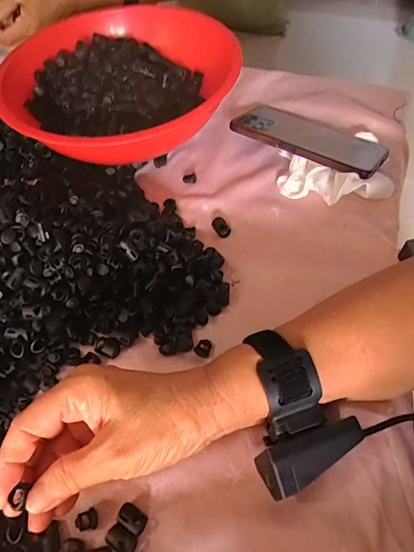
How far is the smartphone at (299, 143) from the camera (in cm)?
45.6
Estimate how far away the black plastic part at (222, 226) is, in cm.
40.4
